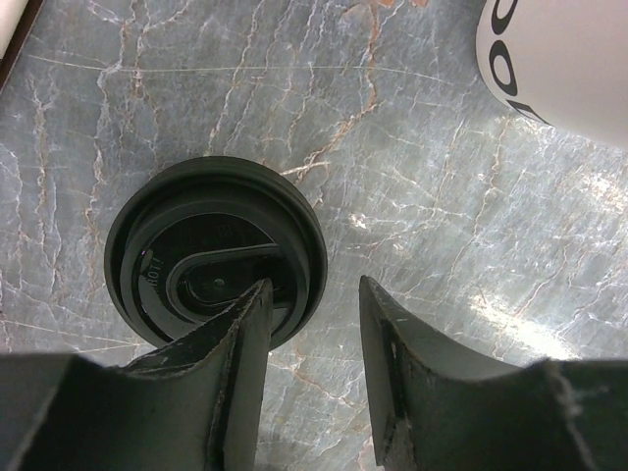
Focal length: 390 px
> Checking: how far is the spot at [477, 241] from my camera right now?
The depth of the spot at [477, 241] is 0.185 m.
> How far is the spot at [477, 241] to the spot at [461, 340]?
The distance from the spot at [477, 241] to the spot at [461, 340] is 0.058 m.
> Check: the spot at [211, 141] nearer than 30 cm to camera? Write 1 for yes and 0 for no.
1
